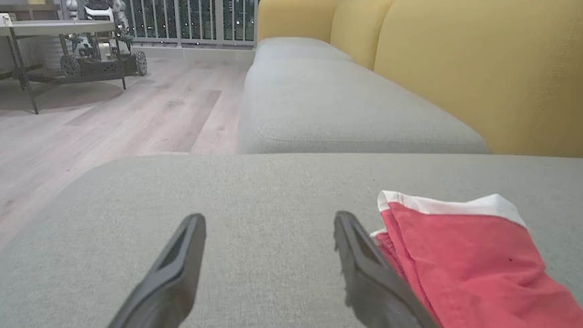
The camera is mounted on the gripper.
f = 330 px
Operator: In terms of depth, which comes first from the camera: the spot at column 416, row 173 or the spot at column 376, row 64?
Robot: spot at column 416, row 173
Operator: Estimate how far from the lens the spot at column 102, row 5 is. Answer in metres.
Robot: 2.54
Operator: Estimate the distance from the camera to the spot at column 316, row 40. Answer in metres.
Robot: 2.67
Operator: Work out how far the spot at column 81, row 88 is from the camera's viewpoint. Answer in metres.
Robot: 2.38
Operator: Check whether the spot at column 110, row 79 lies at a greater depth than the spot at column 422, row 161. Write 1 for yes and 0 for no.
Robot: 1
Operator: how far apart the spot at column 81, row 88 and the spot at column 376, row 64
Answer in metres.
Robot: 2.14
